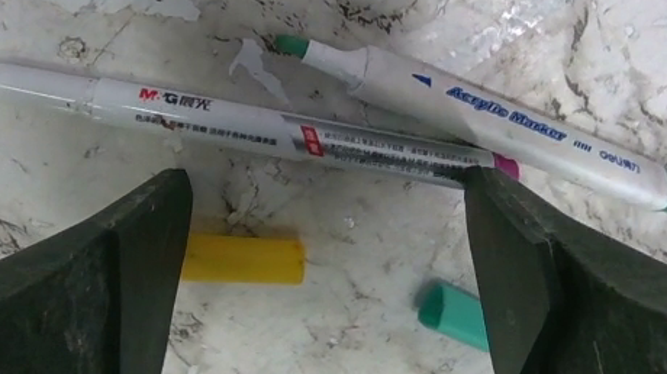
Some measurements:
Query: If a spotlight crossed the photo starting at the right edge, would it light the teal cap seen at x=450, y=310 before or after lighting the centre?
Result: Before.
Query: Sweeping your eyes across from the left edge, would the teal cap seen at x=450, y=310 be seen before or after the midpoint?
Result: After.
